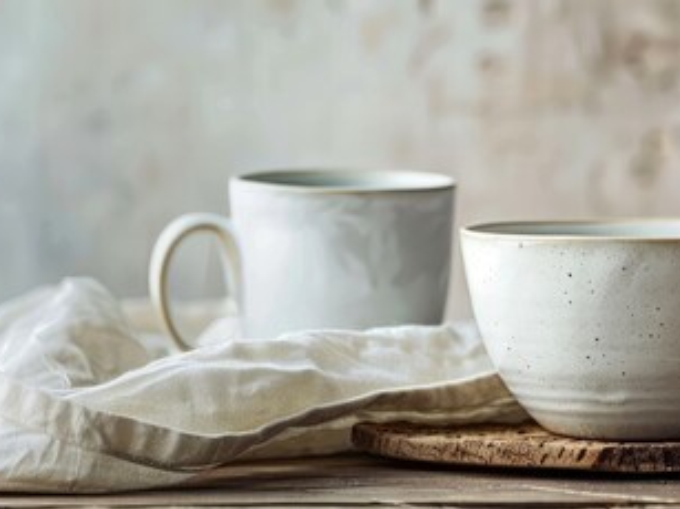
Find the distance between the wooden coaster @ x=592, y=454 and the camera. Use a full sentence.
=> The wooden coaster @ x=592, y=454 sits 97.5 centimeters from the camera.
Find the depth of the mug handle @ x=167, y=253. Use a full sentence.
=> The mug handle @ x=167, y=253 appears at a camera distance of 111.9 centimeters.
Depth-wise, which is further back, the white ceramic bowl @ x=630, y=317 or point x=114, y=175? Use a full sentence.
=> Of the white ceramic bowl @ x=630, y=317 and point x=114, y=175, the more distant from the viewpoint is point x=114, y=175.
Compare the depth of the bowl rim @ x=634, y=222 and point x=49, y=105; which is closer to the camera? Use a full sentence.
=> Between the bowl rim @ x=634, y=222 and point x=49, y=105, the one that comes first in depth is the bowl rim @ x=634, y=222.
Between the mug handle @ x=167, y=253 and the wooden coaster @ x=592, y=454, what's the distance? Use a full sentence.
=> The mug handle @ x=167, y=253 and the wooden coaster @ x=592, y=454 are 23.3 centimeters apart.
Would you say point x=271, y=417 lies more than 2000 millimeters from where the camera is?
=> no
